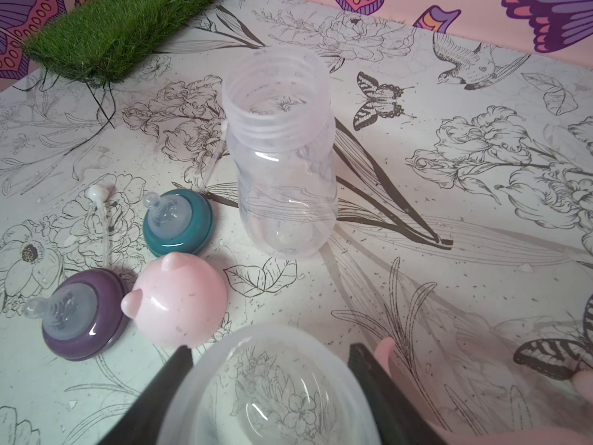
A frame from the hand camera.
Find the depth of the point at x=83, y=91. From the look of it, the point at x=83, y=91 is 34.7 centimetres from the camera.
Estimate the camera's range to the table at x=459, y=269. The distance between the lens and the table at x=459, y=269 is 21.6 centimetres.
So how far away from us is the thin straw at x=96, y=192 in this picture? In this image, the depth of the thin straw at x=96, y=192 is roughly 24.3 centimetres.
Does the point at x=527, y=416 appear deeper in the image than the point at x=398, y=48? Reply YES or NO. NO
